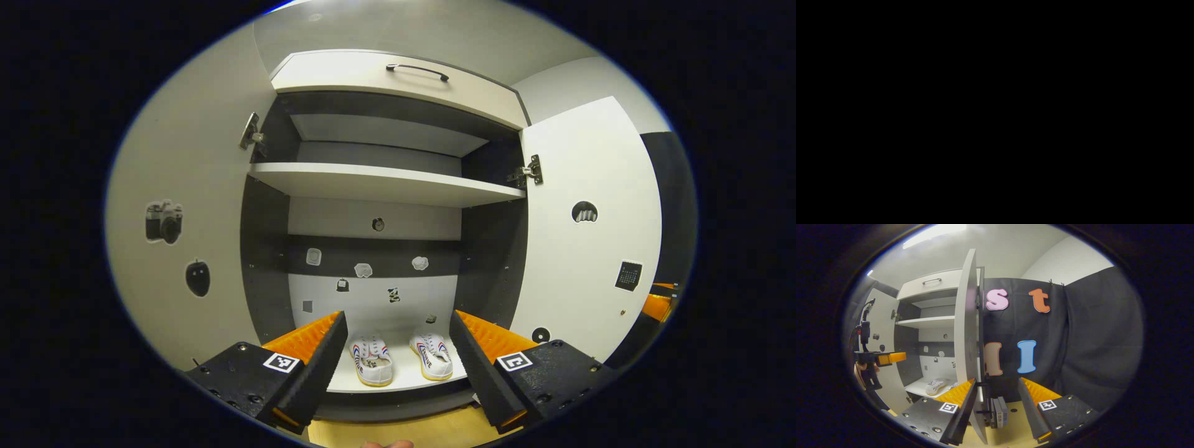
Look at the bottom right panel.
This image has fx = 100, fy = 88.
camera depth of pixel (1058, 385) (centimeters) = 73
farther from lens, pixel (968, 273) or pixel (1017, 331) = pixel (1017, 331)
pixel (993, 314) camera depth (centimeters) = 73
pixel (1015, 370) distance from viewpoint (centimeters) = 74
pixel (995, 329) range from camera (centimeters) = 73
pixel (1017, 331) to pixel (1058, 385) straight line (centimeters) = 74
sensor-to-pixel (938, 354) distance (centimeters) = 63
